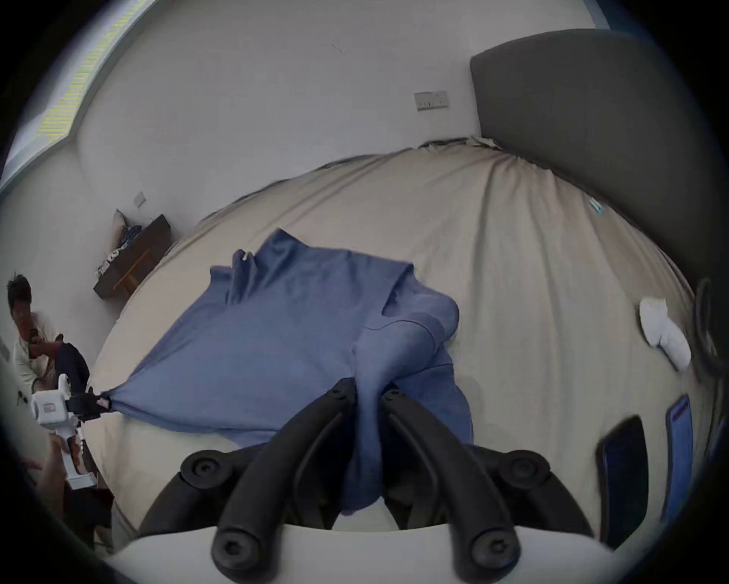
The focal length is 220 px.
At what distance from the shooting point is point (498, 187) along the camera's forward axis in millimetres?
420

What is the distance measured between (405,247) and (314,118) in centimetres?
103.9

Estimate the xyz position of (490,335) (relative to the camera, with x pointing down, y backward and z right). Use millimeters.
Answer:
(44, -194, 129)

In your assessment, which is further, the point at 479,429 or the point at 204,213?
the point at 204,213

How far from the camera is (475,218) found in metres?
0.344

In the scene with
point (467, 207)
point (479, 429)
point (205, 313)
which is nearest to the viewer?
point (479, 429)

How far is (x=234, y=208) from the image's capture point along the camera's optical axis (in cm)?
101.9

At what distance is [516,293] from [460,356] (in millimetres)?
110

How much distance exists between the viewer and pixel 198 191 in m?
1.080

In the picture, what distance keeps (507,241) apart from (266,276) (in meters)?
0.392

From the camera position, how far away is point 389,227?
1.289 feet

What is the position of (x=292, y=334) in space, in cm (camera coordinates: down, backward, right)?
(5.0, -24.6, -8.5)

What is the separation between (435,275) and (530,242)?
0.578ft

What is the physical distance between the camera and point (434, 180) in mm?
524

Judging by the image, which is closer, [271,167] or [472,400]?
[472,400]

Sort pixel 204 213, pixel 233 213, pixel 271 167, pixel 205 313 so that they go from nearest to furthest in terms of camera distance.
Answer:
pixel 205 313
pixel 233 213
pixel 271 167
pixel 204 213

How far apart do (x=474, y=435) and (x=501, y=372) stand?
0.063m

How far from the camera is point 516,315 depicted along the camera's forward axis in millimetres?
199

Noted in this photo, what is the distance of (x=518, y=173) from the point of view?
470mm

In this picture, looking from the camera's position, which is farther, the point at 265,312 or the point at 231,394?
the point at 265,312

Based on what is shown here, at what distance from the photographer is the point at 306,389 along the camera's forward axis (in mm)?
193

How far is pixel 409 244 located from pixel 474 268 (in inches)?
4.49

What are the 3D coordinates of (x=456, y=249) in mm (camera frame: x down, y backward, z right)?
(-64, -299, 138)
